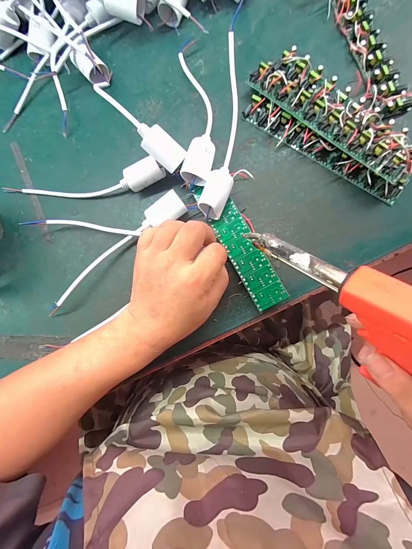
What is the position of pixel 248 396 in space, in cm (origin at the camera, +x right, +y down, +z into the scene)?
(4.7, 13.5, 27.4)

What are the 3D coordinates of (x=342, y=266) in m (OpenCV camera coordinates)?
(0.157, -0.009, 0.284)

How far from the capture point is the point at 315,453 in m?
0.230

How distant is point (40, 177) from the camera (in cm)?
32.3

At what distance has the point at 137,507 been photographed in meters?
0.172

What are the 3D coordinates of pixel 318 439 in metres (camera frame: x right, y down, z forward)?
(0.109, 0.159, 0.239)

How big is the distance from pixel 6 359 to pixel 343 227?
0.436m

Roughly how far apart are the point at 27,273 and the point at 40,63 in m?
0.270

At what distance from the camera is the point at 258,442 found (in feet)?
0.802

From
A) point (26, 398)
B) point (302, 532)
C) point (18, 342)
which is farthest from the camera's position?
point (18, 342)

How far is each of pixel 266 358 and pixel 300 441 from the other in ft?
0.446

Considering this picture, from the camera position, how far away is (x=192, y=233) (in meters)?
0.221

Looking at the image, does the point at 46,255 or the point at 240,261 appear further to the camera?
the point at 46,255

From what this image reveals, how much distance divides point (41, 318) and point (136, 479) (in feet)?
0.704

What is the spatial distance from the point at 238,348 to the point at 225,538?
0.829ft

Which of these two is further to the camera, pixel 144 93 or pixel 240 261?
pixel 144 93

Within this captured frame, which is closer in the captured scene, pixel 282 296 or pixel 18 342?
pixel 282 296

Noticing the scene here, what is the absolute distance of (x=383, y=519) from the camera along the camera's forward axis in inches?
6.86

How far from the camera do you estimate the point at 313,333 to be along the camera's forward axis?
1.372ft

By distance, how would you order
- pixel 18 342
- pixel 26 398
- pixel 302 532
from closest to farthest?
pixel 302 532 < pixel 26 398 < pixel 18 342

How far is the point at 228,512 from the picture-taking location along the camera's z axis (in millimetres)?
166

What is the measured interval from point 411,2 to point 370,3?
1.81 inches

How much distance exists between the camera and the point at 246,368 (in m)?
0.332
